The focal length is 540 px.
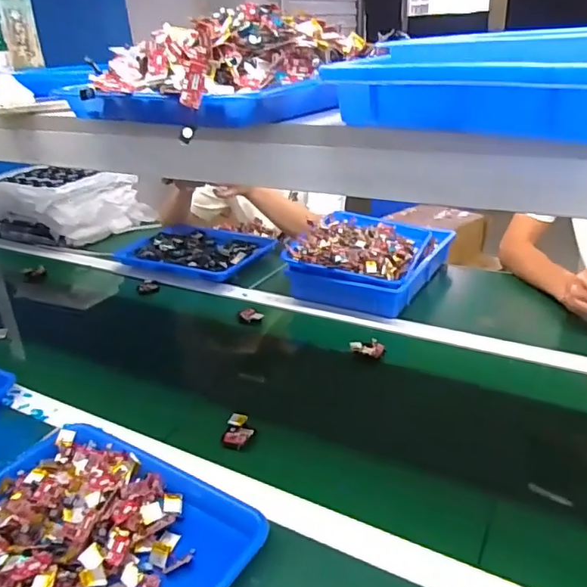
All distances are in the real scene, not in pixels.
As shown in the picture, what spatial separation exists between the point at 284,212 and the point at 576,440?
795 mm

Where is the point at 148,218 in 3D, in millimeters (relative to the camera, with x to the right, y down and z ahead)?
(-396, -211, 1475)

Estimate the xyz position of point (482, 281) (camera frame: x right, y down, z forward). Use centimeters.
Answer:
(38.6, -2.8, 108.8)

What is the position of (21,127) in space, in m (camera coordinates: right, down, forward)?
(-0.298, -0.184, 0.589)

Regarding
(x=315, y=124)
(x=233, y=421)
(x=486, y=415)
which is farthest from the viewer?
(x=486, y=415)

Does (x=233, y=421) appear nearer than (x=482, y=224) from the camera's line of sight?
Yes

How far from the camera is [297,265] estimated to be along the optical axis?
0.994 metres

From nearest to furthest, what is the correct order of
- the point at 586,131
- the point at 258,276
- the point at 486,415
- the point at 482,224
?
the point at 586,131 → the point at 486,415 → the point at 258,276 → the point at 482,224

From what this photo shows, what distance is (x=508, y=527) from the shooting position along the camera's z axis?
552 mm

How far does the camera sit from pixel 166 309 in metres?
2.276

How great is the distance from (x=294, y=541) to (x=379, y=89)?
432 millimetres

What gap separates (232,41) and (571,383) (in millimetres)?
672

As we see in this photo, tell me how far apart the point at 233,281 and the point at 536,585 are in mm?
758

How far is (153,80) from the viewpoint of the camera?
0.432 meters

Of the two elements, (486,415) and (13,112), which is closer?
(13,112)

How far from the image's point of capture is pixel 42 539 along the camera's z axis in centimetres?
52.8

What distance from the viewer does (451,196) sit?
1.531ft

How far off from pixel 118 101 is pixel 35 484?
1.394ft

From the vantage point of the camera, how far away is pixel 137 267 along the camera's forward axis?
1.189 meters

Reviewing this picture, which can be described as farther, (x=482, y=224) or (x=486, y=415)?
(x=482, y=224)

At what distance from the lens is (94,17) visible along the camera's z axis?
5.798 feet

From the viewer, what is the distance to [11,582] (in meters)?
0.502

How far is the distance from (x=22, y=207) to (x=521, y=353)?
3.842ft
